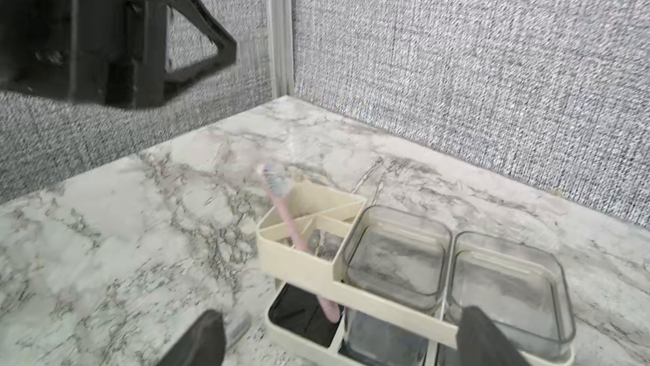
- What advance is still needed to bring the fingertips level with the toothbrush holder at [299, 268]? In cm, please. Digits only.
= 12.9
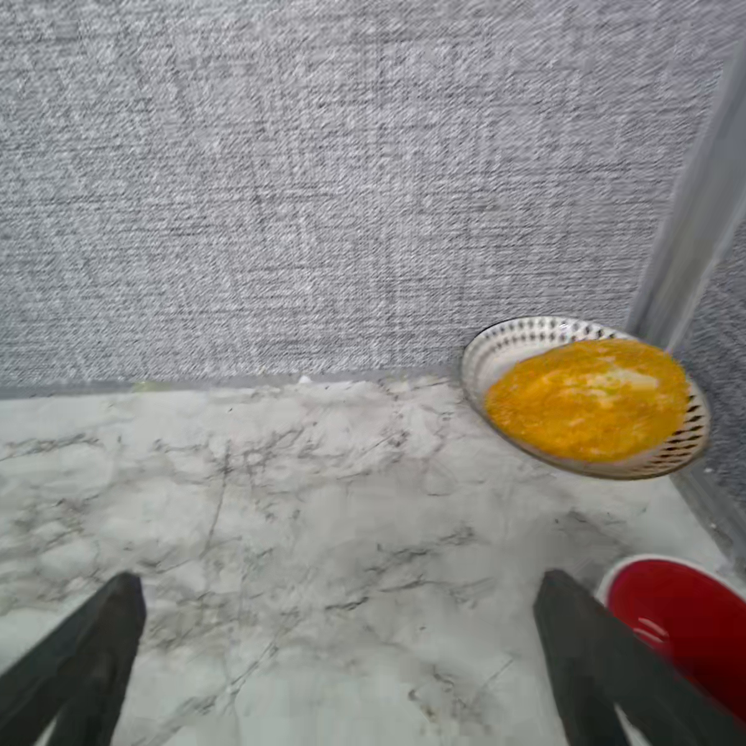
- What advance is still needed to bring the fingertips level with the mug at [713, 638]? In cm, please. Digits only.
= 7.5
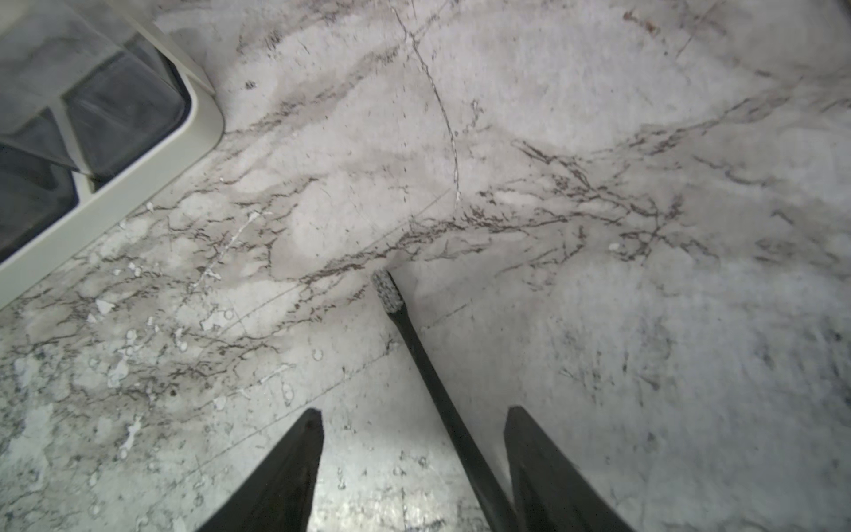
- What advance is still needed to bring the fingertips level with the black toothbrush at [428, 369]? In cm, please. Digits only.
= 3.7
